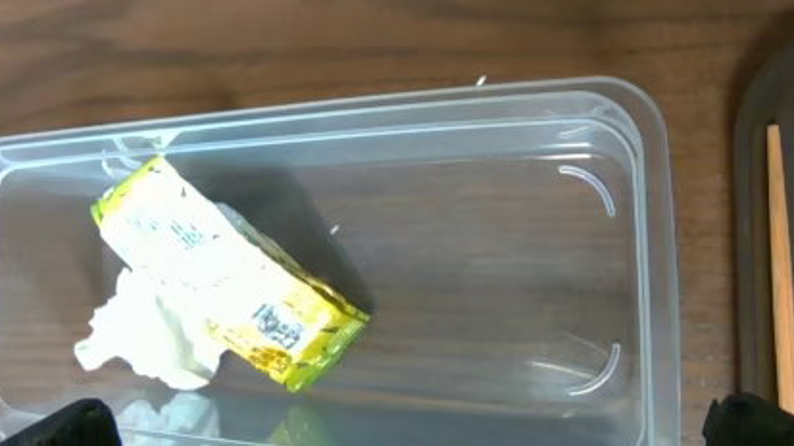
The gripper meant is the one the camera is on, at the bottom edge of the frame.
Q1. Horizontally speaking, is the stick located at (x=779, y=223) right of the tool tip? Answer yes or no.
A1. yes

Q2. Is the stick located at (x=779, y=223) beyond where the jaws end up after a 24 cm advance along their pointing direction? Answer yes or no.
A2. no

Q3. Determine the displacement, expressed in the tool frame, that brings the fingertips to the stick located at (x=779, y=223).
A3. right by 14.6 cm, down by 4.2 cm, forward by 14.8 cm

